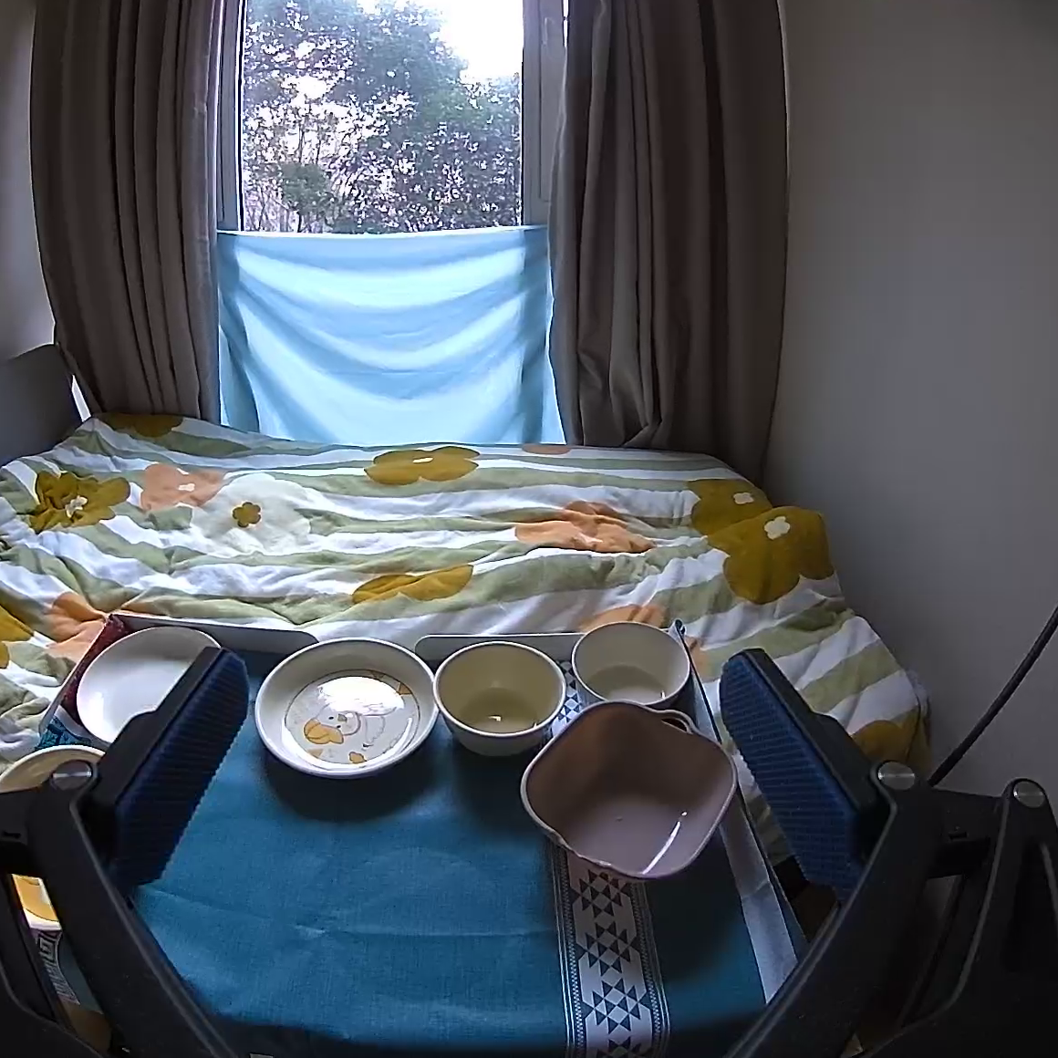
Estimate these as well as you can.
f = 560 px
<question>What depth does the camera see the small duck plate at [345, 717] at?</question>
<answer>47.5 centimetres</answer>
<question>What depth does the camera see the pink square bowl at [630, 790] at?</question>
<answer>42.1 centimetres</answer>
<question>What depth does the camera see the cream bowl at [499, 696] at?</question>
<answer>50.9 centimetres</answer>
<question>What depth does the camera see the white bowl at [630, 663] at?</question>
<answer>54.0 centimetres</answer>
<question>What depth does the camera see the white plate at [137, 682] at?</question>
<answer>50.4 centimetres</answer>
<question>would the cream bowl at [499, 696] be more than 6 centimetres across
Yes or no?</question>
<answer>yes</answer>
